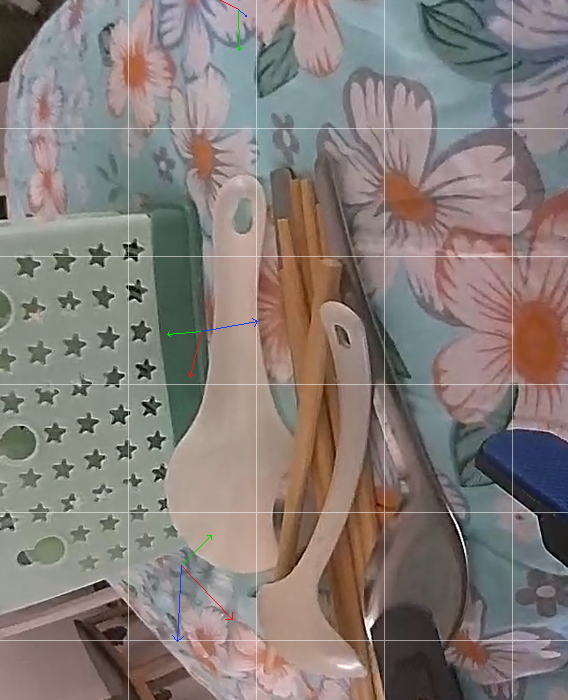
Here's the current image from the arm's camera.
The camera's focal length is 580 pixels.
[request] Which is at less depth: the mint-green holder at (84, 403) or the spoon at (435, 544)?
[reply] The spoon is in front.
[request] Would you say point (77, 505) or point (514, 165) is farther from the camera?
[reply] Probably point (77, 505).
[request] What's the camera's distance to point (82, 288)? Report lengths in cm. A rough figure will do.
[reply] The depth is 24 centimetres.
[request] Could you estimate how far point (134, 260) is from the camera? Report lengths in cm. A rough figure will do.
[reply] The depth is 25 centimetres.
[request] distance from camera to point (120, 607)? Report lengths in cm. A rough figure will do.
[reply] 172 centimetres or so.
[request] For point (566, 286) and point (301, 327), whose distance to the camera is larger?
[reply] point (301, 327)
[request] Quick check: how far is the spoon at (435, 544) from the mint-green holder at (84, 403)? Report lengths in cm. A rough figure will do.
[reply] 16 centimetres or so.
